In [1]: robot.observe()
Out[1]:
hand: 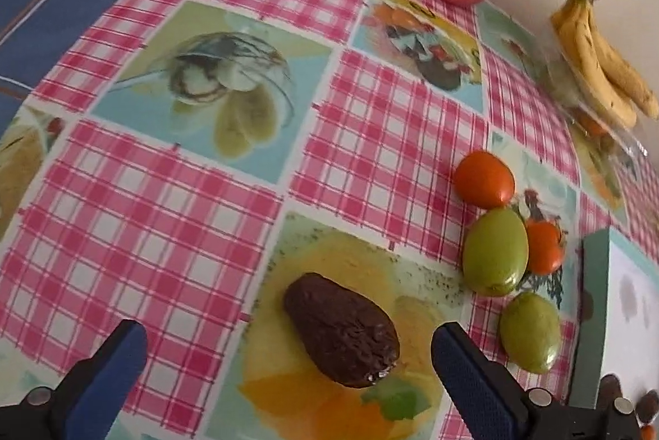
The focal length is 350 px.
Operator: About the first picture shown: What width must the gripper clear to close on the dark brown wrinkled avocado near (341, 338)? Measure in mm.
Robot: 35 mm
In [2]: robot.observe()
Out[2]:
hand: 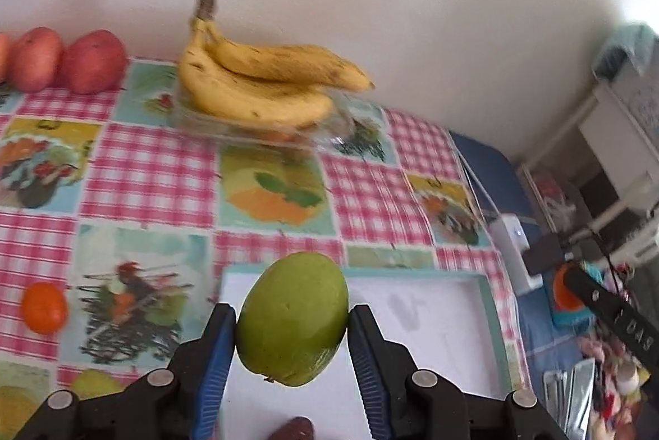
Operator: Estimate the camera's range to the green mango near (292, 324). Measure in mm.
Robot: 106 mm
